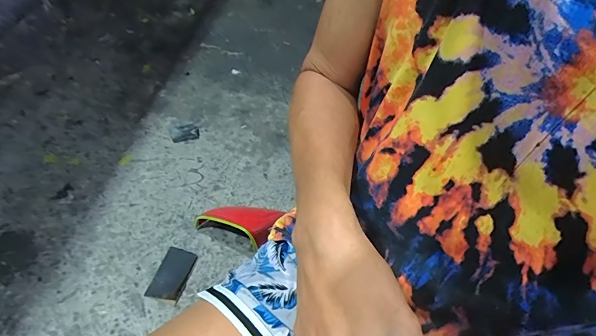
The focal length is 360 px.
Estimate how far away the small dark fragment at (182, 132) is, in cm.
103.9
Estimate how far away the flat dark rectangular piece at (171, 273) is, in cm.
79.6
